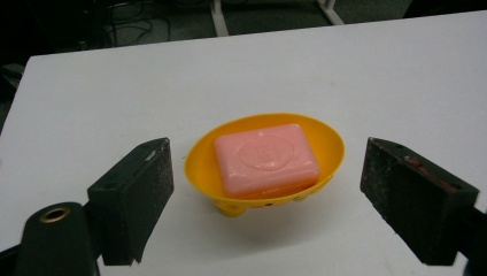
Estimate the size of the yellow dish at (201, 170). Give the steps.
Real size ~ 12.6 cm
Opposite edges: (189, 179), (343, 142)
Size in pixels = sqrt((343 - 189)**2 + (179 - 142)**2) = 158 px
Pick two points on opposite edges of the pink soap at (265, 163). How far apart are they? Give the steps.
Real size ~ 7.3 cm
Opposite edges: (221, 171), (313, 155)
Size in pixels = sqrt((313 - 221)**2 + (171 - 155)**2) = 93 px
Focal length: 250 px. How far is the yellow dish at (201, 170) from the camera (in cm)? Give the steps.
Distance = focal length * real size / size in pixels = 250 * 12.6 / 158 = 19.9 cm
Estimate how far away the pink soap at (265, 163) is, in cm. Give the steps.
Distance = focal length * real size / size in pixels = 250 * 7.3 / 93 = 19.6 cm
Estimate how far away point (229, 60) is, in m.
0.337
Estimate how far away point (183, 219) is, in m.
0.216
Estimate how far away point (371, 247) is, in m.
0.210
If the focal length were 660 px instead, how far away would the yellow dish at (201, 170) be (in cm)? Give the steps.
Distance = focal length * real size / size in pixels = 660 * 12.6 / 158 = 52.6 cm
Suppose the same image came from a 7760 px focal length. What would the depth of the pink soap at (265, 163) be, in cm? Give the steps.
Distance = focal length * real size / size in pixels = 7760 * 7.3 / 93 = 609.1 cm
